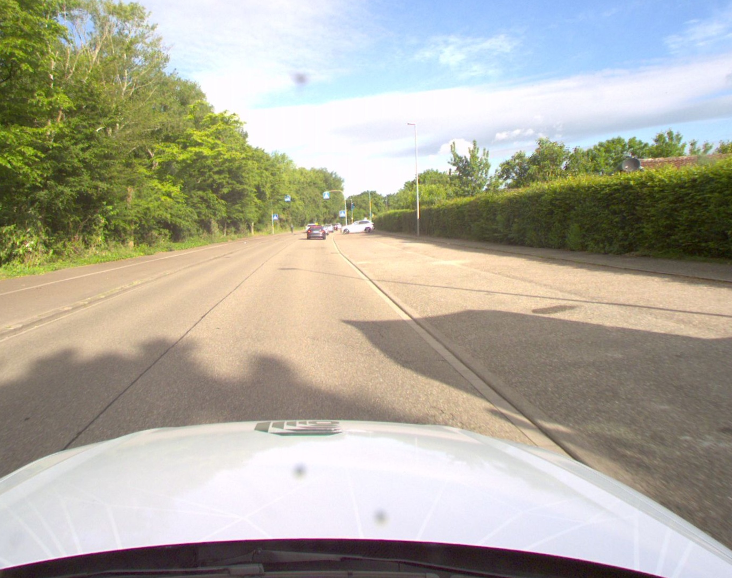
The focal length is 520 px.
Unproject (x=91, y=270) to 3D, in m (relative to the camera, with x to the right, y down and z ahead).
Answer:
(-10.72, -0.67, 18.82)

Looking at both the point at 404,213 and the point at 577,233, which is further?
the point at 404,213

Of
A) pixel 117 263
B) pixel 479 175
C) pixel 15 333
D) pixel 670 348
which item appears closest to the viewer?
pixel 670 348

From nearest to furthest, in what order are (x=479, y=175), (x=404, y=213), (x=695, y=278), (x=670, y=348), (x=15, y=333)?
1. (x=670, y=348)
2. (x=15, y=333)
3. (x=695, y=278)
4. (x=479, y=175)
5. (x=404, y=213)

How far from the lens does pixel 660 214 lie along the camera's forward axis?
1381cm

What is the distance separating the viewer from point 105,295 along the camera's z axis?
12.4 m

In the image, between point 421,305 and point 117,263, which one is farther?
point 117,263

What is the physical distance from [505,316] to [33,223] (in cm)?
1756

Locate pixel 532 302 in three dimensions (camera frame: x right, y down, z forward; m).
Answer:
(2.67, 0.18, 9.22)

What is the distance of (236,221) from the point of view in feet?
191

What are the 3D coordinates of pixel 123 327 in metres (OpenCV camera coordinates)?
(-4.05, 0.65, 8.23)

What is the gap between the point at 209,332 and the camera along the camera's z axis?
24.7 ft

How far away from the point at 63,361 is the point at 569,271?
10.8 metres

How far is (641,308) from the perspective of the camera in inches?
321

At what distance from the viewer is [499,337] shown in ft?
23.0

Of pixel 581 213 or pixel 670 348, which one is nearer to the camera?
pixel 670 348

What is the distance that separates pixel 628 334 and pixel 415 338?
2.50m

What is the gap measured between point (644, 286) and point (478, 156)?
28.6 m

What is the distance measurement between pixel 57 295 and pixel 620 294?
12150 millimetres

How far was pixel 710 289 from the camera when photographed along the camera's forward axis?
9400 millimetres

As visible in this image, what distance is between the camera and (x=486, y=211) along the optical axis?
84.6ft

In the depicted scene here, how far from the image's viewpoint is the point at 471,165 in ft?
120

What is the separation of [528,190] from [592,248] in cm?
514
